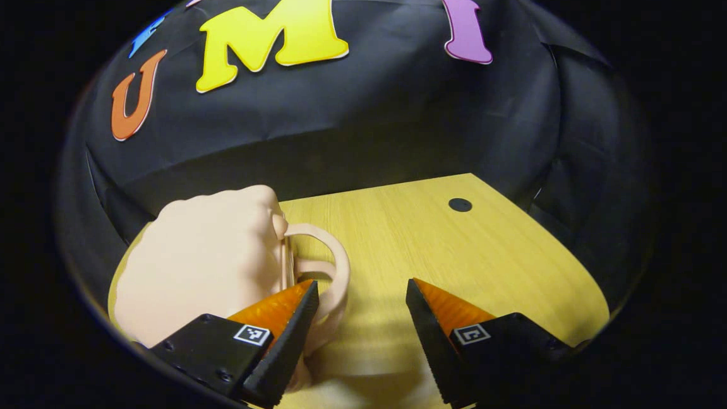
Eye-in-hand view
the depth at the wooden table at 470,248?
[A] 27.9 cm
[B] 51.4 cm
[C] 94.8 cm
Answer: [A] 27.9 cm
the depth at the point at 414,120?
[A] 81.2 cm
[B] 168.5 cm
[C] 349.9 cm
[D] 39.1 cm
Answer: [D] 39.1 cm
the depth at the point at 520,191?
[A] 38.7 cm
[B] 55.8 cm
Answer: [B] 55.8 cm
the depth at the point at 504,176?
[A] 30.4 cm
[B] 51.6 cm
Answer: [B] 51.6 cm
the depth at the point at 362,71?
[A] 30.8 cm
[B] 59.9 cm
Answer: [A] 30.8 cm
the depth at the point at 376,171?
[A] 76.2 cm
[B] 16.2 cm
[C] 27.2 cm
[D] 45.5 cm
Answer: [D] 45.5 cm
